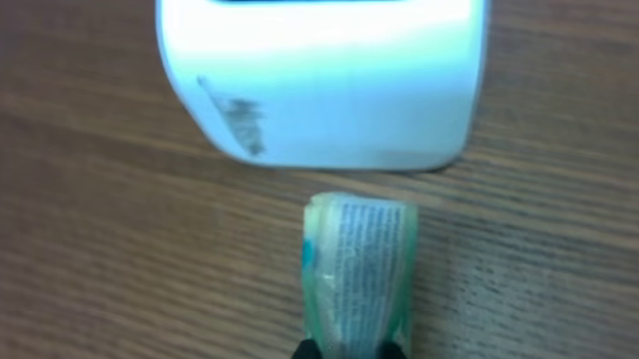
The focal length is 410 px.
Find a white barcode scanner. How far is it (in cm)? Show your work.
Pixel: (324, 75)
Opposite edges: (170, 79), (480, 79)
Span in pixels = 480 - 170 = 310 px
True span ~ 8.7 cm
Depth = focal length * true span / span in pixels = 410 * 8.7 / 310 = 11.5 cm
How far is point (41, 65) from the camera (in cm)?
18.9
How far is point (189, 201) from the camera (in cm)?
16.2
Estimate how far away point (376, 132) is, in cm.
13.1
